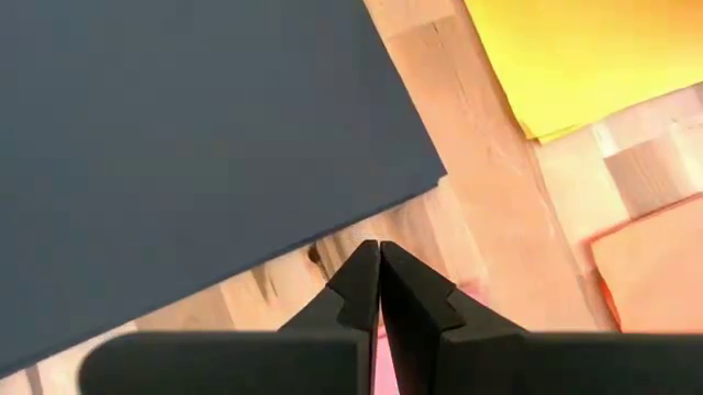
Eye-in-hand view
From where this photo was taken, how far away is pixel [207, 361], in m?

The camera is 0.034 m from pixel [207, 361].

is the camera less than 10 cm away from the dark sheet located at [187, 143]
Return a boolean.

False

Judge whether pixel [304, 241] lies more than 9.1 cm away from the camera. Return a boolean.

True

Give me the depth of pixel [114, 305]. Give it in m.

0.170 m or so.

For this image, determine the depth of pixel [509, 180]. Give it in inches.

Maybe 7.6 in.

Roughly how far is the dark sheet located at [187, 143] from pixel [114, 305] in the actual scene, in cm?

That's roughly 8.6 cm.

